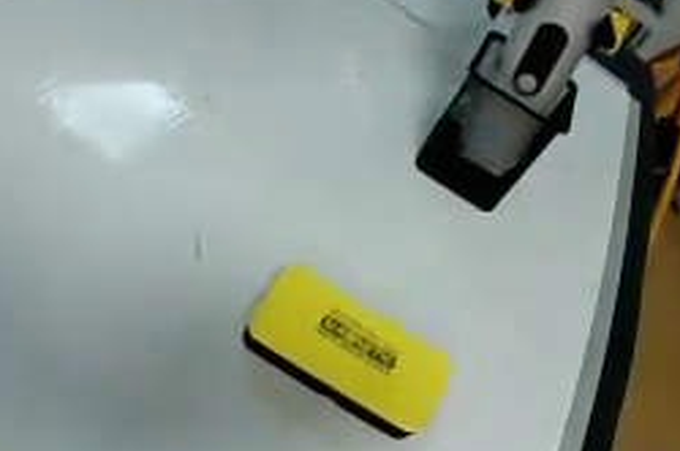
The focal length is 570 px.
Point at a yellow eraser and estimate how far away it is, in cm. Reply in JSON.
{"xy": [338, 346], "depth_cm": 29.5}
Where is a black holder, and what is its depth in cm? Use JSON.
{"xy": [442, 156], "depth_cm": 42.7}
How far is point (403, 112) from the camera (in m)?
0.461
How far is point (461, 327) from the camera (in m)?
0.357
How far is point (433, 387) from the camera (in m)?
0.295
